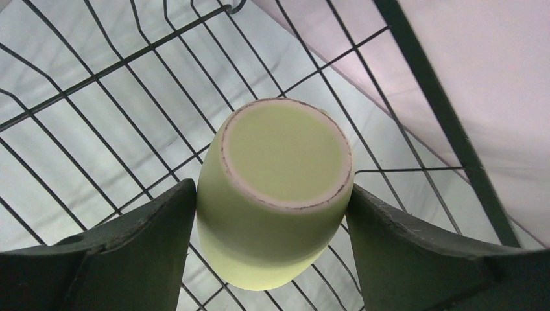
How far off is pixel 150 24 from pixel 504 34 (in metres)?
0.291

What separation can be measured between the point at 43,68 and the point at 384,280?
0.958 ft

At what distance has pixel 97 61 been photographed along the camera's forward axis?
0.243 m

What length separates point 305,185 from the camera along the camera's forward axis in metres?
0.101

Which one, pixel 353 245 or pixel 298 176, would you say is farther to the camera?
pixel 353 245

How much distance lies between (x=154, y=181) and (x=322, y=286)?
215 millimetres

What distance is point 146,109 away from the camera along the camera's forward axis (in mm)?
257

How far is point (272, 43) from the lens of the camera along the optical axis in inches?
11.93

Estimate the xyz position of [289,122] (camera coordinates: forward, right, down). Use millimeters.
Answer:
(112, 5, -14)

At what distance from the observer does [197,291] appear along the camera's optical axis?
271 mm

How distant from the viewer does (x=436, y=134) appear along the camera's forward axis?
0.358m

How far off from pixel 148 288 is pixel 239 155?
5.1 centimetres

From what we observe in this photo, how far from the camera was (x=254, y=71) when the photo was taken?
0.294m

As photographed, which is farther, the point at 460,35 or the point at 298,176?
the point at 460,35

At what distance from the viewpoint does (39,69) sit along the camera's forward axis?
22.9cm

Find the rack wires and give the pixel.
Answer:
[97, 75]

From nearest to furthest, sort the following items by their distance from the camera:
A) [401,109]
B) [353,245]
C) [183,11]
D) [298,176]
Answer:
[298,176] < [353,245] < [183,11] < [401,109]

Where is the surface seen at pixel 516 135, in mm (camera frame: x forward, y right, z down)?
(283, 246, -22)
